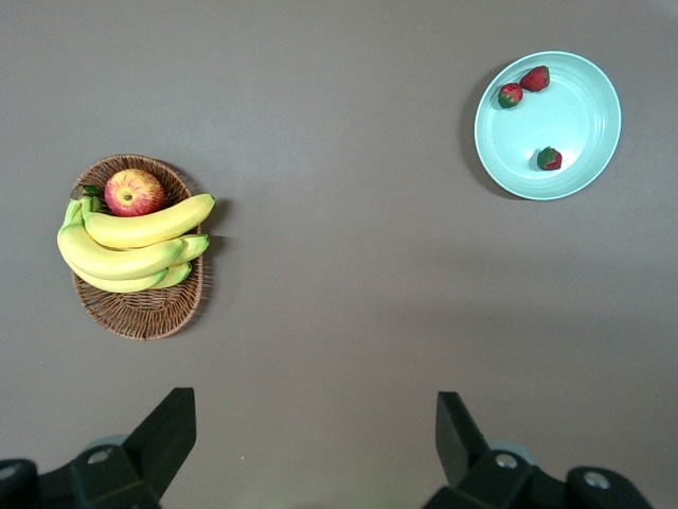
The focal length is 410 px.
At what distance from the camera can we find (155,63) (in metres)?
0.592

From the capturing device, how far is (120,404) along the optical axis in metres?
0.682

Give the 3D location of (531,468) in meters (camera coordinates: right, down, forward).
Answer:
(0.047, 0.053, 0.102)

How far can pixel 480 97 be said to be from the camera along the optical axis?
0.582 metres

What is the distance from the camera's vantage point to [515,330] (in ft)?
2.071

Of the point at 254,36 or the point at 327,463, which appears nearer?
the point at 254,36

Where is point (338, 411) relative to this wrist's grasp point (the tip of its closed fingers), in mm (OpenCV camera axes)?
(4, 186, 502)

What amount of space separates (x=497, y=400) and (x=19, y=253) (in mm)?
795

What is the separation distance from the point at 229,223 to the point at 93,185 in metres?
0.199

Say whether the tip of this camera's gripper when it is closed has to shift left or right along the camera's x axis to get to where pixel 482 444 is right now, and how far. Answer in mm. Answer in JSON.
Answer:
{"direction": "right", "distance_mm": 50}

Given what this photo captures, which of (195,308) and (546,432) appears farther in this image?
(546,432)

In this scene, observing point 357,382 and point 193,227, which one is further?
point 357,382

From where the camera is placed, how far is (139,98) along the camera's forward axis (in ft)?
1.972

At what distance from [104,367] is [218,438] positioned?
8.75 inches

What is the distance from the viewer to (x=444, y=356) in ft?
2.110

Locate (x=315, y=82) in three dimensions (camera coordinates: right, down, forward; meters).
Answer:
(-0.039, -0.254, 0.587)

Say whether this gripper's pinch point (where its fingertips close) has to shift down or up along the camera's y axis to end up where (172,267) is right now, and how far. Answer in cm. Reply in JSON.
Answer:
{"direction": "up", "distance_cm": 5.0}

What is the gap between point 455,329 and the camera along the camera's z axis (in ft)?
2.083

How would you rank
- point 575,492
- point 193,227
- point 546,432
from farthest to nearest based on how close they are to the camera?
1. point 546,432
2. point 193,227
3. point 575,492

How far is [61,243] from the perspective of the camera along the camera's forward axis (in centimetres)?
54.7

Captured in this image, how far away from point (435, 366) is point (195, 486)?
0.461 metres

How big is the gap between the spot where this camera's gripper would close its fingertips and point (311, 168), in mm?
486

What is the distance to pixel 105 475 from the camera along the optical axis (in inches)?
3.79

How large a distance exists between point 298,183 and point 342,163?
7.2 centimetres

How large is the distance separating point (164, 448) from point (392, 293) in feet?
1.717

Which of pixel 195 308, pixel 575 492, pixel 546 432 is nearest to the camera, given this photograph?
pixel 575 492

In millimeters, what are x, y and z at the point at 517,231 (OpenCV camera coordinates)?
(260, -41, 608)
